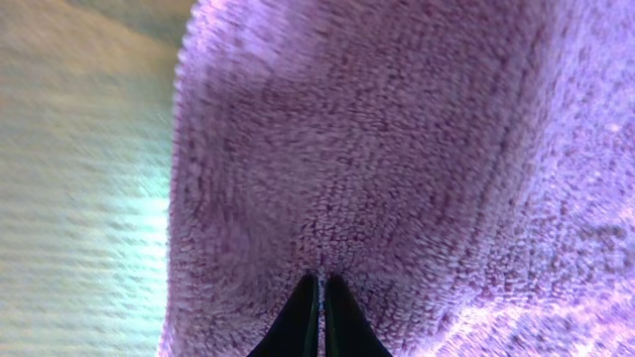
The z-distance from the camera to point column 43, row 329 is 91 millimetres.
Relative to the camera, point column 496, row 266 sits at a depth of 96 millimetres.
Point column 52, row 303 and point column 43, row 329 are 9 millimetres apart.
Point column 110, row 339 has a depth from the camera of 94 millimetres.
